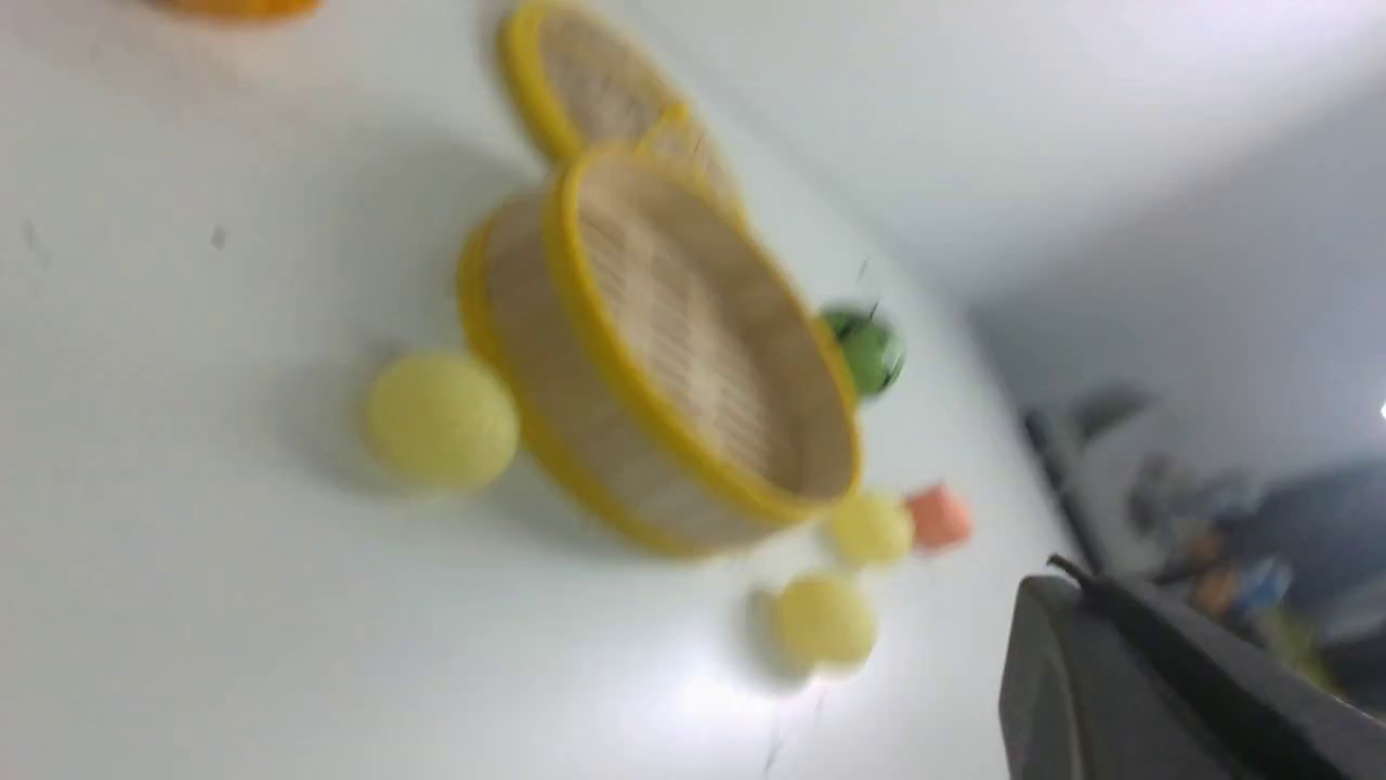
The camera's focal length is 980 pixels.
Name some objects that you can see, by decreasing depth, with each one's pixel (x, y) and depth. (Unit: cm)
orange object: [941, 519]; 67.5 cm
round bamboo steamer basket: [576, 85]; 61.5 cm
yellow ball: [867, 528]; 58.5 cm
yellow ball: [819, 619]; 47.7 cm
round bamboo steamer basket: [664, 369]; 46.8 cm
yellow ball: [437, 419]; 33.2 cm

